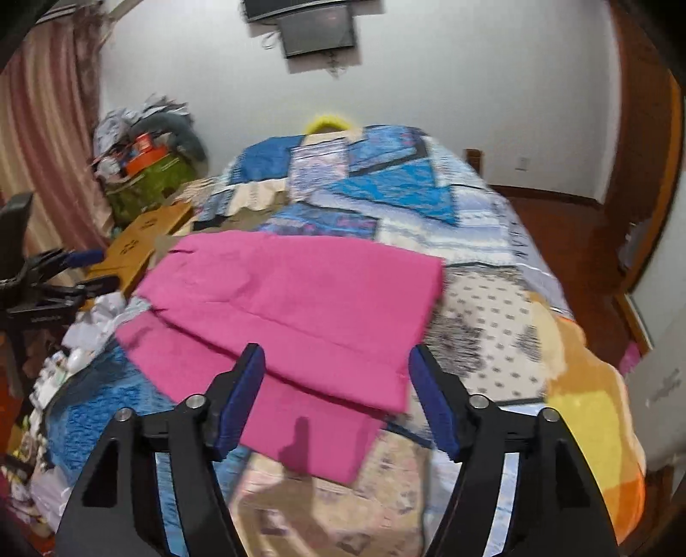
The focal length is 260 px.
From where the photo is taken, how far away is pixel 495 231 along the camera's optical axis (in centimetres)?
39.5

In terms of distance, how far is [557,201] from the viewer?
1.407m

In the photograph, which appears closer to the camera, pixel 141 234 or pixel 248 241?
pixel 248 241

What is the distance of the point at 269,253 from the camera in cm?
29.8

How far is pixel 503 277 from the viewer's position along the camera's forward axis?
30.9cm

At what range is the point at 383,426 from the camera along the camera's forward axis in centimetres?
17.0

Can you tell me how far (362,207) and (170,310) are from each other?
0.330 metres

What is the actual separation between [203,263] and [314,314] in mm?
150

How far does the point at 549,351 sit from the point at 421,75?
151.5 centimetres

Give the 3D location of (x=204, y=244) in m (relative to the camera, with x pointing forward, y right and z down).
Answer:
(0.309, -0.168, -0.051)

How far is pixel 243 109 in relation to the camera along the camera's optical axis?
4.316 ft

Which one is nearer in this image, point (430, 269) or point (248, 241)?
point (430, 269)

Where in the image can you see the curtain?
[39, 142]

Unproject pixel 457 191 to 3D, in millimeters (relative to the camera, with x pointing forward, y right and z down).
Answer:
(470, 245, -186)

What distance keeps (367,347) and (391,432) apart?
0.075 metres

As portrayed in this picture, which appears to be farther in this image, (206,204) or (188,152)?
(188,152)

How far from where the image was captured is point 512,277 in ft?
0.996

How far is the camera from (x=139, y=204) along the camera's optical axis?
1.335 m
